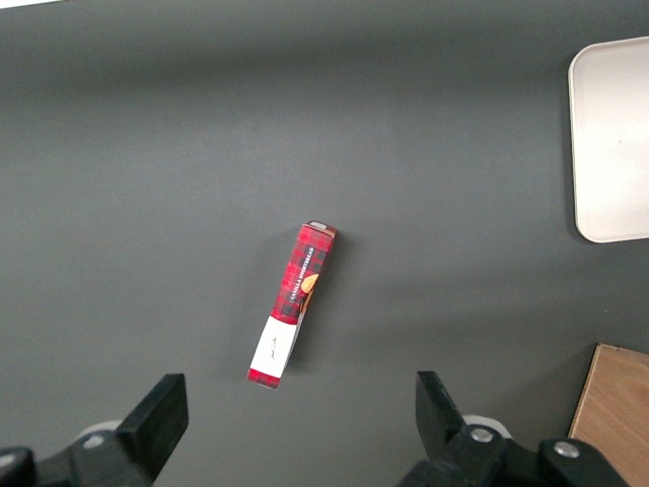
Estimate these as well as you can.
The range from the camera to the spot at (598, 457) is 9.1 cm.
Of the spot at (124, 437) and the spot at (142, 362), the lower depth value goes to the spot at (124, 437).
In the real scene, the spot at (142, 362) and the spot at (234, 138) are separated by 36.0 cm, point to point.
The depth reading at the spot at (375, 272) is 56.0 cm.
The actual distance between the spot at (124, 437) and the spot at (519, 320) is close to 56.5 cm.
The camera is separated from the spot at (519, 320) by 56.0 cm.
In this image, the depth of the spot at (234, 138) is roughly 54.6 cm.
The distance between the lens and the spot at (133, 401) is 63.3 cm.
